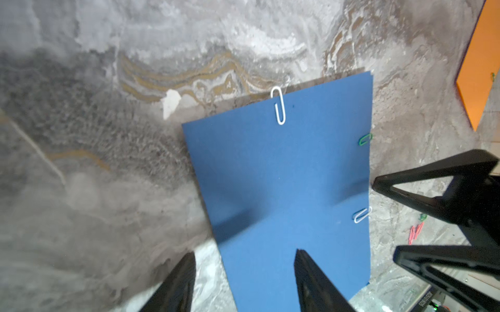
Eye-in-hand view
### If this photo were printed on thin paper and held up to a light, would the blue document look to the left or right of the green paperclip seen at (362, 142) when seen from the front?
left

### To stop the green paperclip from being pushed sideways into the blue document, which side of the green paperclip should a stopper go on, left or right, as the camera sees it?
left

